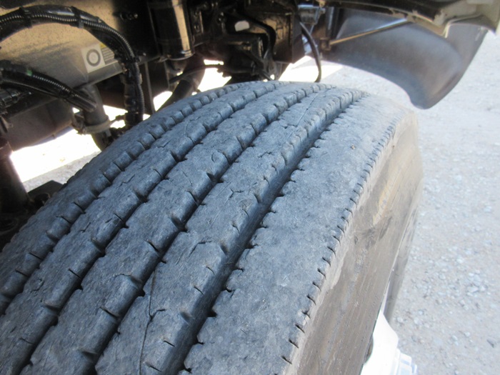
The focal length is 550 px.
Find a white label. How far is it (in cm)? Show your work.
Location: (97, 56)
Opposite edges: (83, 58), (113, 54)
Size in pixels = sqrt((113 - 83)**2 + (58 - 54)**2) = 30 px
Actual size ~ 5.8 cm
Depth = focal length * actual size / size in pixels = 550 * 5.8 / 30 = 106.3 cm
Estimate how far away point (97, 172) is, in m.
0.913
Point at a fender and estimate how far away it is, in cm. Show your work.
Location: (408, 53)
Opposite edges: (323, 52), (468, 63)
Size in pixels = sqrt((468 - 323)**2 + (63 - 52)**2) = 145 px
Actual size ~ 39.0 cm
Depth = focal length * actual size / size in pixels = 550 * 39.0 / 145 = 147.9 cm
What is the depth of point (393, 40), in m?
1.518
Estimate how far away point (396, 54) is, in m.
1.523
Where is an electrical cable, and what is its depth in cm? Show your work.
Location: (313, 50)
Opposite edges: (301, 22), (321, 79)
Size in pixels = sqrt((321 - 301)**2 + (79 - 22)**2) = 60 px
Actual size ~ 14.5 cm
Depth = focal length * actual size / size in pixels = 550 * 14.5 / 60 = 132.9 cm
